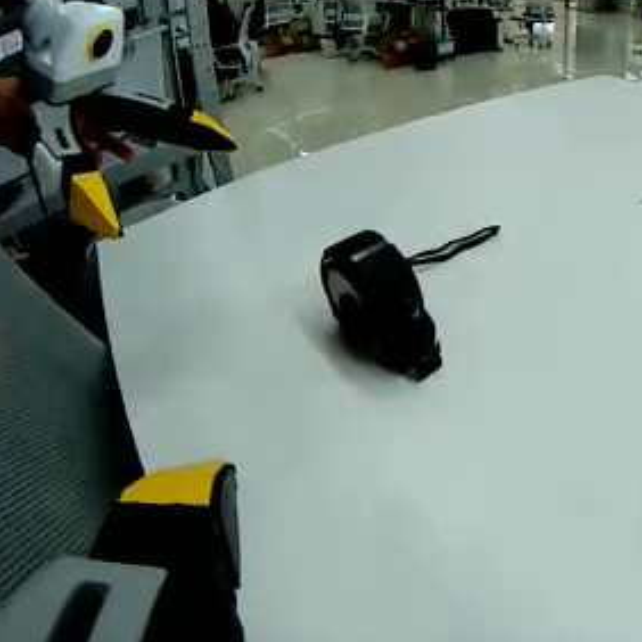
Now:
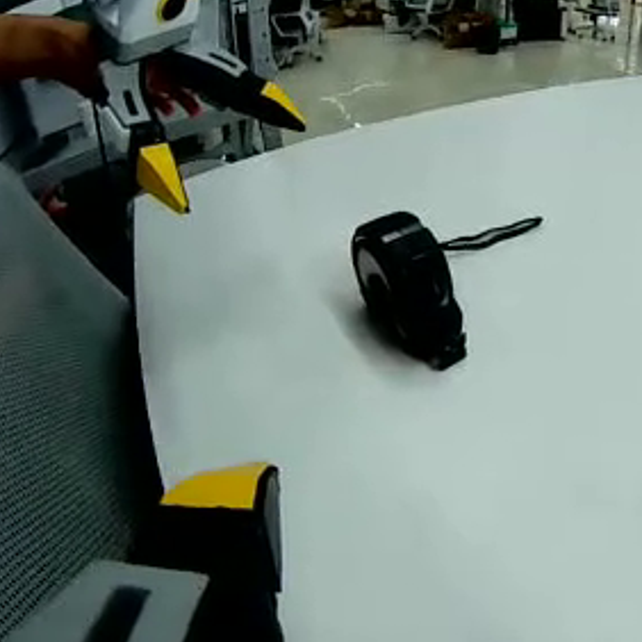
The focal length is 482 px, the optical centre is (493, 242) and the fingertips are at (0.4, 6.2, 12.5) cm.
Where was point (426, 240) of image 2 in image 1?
[394, 256]
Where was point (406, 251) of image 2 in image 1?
[375, 268]
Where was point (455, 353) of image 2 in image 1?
[431, 362]
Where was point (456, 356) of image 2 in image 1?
[432, 365]
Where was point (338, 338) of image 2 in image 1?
[313, 357]
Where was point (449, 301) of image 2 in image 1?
[421, 313]
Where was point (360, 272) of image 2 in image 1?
[331, 292]
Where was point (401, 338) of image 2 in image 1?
[376, 352]
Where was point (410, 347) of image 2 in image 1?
[386, 360]
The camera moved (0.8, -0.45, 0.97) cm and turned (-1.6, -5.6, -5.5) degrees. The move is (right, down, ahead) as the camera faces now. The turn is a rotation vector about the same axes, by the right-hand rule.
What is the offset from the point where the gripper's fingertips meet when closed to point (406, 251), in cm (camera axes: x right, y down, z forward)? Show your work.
In image 1: (375, 268)
Lens distortion: too large to triangulate
Depth by eye ≈ 30.9 cm
Right of the camera = (x - centre x) * depth / focal length = (406 - 493) * 30.9 / 482 = -5.6 cm
Down from the camera = (y - centre y) * depth / focal length = (251 - 242) * 30.9 / 482 = 0.6 cm
Offset = (right, down, depth) - fingertips = (-5.6, 0.6, 30.9) - (0.4, 6.2, 12.5) = (-6.0, -5.6, 18.4) cm
Is that point where the fingertips would close? no
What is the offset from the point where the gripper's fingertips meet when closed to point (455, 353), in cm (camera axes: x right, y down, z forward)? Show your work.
In image 1: (431, 362)
Lens distortion: too large to triangulate
Depth by eye ≈ 32.4 cm
Right of the camera = (x - centre x) * depth / focal length = (455 - 493) * 32.4 / 482 = -2.6 cm
Down from the camera = (y - centre y) * depth / focal length = (353 - 242) * 32.4 / 482 = 7.5 cm
Offset = (right, down, depth) - fingertips = (-2.6, 7.5, 32.4) - (0.4, 6.2, 12.5) = (-3.0, 1.3, 19.9) cm
Is that point where the fingertips would close? no
